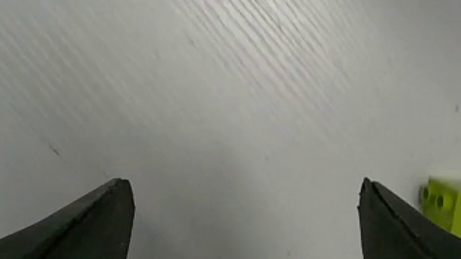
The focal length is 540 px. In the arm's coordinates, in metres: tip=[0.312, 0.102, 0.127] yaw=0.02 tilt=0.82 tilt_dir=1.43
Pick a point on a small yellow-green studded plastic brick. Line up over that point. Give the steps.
Small yellow-green studded plastic brick: at (454, 206)
Going straight down, the gripper lands at: (214, 148)
Gap right in the picture ≈ 0.110 m
Gap up in the picture ≈ -0.025 m
Picture right, in the arm's axes = (cos(yaw), sin(yaw)) = (cos(0.02), sin(0.02)) = (1.000, 0.020)
Picture up, in the arm's axes = (-sin(yaw), cos(yaw)) = (-0.020, 1.000)
Move = gap right · picture right + gap up · picture up = 0.110 · (1.000, 0.020) + (-0.025) · (-0.020, 1.000) = (0.111, -0.023) m
New position = tip + move = (0.312, 0.102) + (0.111, -0.023) = (0.423, 0.079) m
Distance to move = √(0.111² + (-0.023)²) = 0.113 m
Lined up before moving (within 0.02 m)? 0.113 ≥ 0.02, so no
